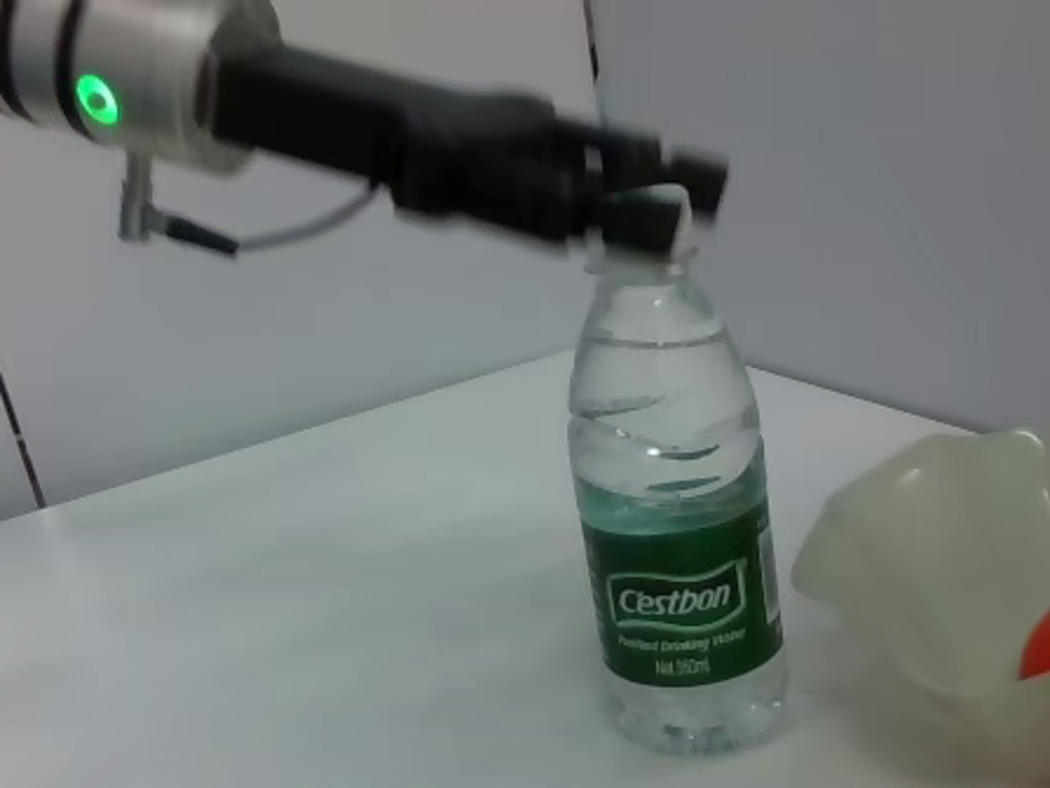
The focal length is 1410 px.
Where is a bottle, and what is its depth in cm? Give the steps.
Pixel: (664, 432)
Edge pixels: (641, 262), (708, 754)
Size in pixels = √((708 − 641)² + (754 − 262)²) = 497 px
Actual size ≈ 15.7 cm
Distance = focal length × actual size ÷ size in pixels = 1410 × 15.7 ÷ 497 = 44.5 cm
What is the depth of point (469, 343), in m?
0.915
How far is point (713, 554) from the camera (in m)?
0.428
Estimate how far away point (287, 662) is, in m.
0.584
